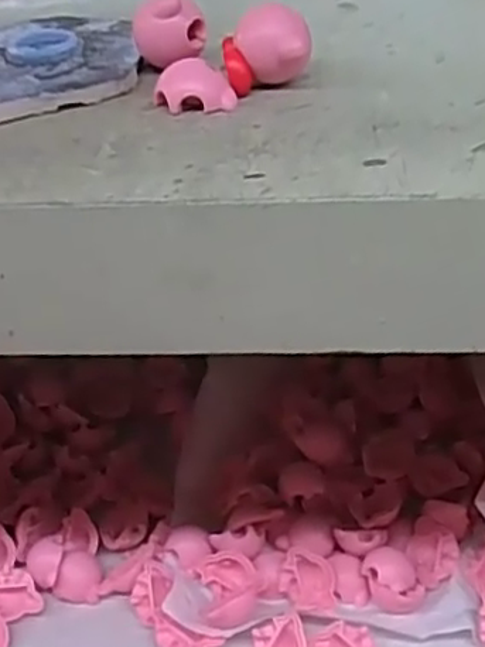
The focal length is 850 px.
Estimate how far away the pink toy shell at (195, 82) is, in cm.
31.3
